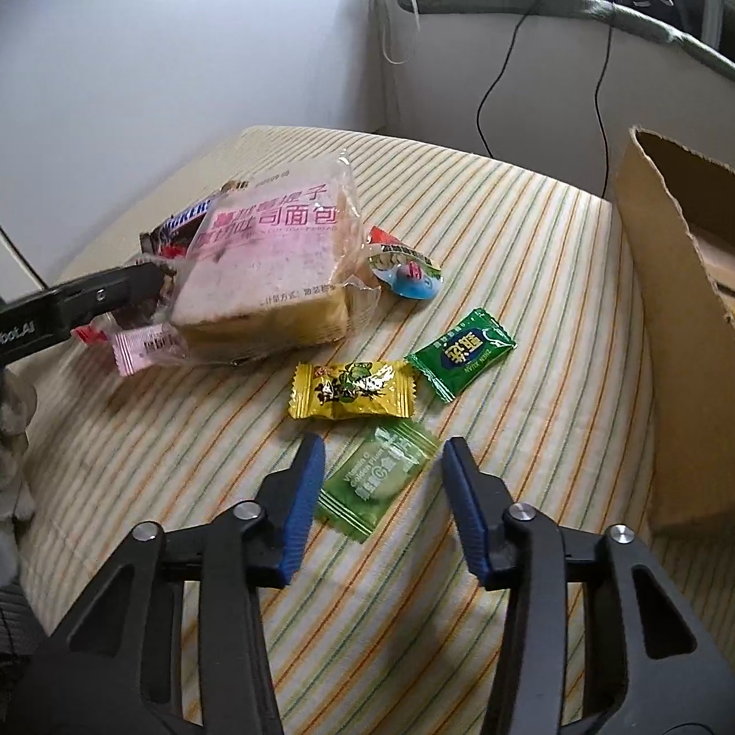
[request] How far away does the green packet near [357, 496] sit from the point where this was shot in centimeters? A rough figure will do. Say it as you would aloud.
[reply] eleven centimetres
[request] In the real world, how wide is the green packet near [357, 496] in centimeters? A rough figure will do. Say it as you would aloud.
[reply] two centimetres
